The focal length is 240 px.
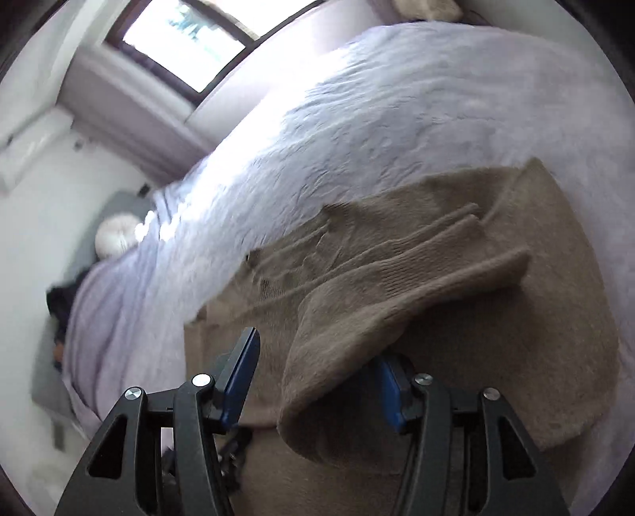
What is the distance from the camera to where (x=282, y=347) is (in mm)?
210

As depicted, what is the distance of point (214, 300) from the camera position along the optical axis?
1.168 feet

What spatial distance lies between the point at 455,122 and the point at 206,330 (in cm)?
41.8

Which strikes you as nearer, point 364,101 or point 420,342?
point 420,342

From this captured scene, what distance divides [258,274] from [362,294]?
19.6cm

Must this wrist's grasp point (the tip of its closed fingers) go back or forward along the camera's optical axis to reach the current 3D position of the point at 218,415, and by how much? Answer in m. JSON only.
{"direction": "back", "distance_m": 0.064}

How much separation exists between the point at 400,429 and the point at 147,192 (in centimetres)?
261.5

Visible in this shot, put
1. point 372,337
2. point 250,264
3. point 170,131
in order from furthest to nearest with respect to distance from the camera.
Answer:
point 170,131 → point 250,264 → point 372,337

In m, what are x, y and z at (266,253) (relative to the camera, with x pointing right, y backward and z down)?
(-0.057, -0.316, -0.024)

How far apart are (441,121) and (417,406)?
28.3 centimetres

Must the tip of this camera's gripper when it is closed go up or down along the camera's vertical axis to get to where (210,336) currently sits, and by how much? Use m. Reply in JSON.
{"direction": "down", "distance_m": 0.053}

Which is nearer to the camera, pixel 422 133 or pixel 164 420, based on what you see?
pixel 164 420

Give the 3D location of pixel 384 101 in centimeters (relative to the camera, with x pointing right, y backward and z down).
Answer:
(11.2, -29.1, -25.6)

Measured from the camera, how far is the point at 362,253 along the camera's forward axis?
0.196 metres

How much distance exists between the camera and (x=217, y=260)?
1.475 feet

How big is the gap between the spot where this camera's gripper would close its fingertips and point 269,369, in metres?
0.100

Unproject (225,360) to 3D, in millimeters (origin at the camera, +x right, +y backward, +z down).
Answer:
(-34, -91, 36)

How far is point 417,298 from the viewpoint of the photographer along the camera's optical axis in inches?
3.95

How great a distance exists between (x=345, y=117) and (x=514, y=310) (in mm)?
379

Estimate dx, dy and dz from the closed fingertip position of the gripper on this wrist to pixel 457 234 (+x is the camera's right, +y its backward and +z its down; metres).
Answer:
(0.090, -0.001, -0.060)

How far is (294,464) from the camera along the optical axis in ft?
0.468

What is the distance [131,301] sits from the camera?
864 mm

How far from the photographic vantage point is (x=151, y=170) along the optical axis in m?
1.921

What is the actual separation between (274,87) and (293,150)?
1.572 meters

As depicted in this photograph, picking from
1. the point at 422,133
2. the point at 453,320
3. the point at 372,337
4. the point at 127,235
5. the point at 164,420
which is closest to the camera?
the point at 164,420

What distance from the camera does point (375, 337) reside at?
95mm

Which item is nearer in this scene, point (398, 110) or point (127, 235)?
point (398, 110)
